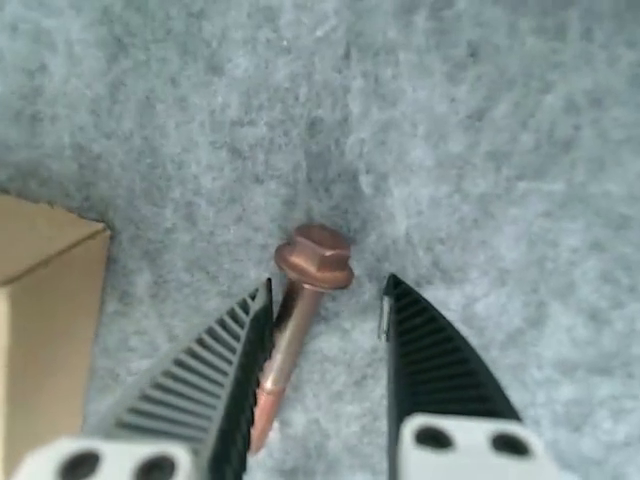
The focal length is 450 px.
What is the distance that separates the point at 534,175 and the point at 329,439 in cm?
9.9

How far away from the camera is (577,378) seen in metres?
0.128

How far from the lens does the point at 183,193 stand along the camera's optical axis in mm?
125

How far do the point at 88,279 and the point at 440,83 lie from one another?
0.106 m

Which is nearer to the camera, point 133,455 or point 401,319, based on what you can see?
point 133,455

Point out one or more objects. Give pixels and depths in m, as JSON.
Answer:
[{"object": "copper bolt", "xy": [301, 301], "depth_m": 0.116}, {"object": "cardboard box", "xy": [40, 290], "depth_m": 0.102}]

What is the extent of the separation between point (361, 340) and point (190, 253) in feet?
0.183

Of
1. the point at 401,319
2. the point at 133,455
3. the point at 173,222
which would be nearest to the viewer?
the point at 133,455

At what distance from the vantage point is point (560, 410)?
132mm

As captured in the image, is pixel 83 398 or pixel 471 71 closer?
pixel 471 71

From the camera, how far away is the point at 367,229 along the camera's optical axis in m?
0.122

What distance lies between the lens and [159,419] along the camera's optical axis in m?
0.082

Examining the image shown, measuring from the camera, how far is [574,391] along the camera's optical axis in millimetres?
129

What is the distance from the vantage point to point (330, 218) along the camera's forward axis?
12.3 centimetres

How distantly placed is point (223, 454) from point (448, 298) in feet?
0.240

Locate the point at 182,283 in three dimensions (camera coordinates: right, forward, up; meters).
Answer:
(-0.040, 0.133, -0.013)

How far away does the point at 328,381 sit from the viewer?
0.138 metres

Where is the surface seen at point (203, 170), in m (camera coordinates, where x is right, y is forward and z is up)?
(-0.031, 0.122, 0.019)
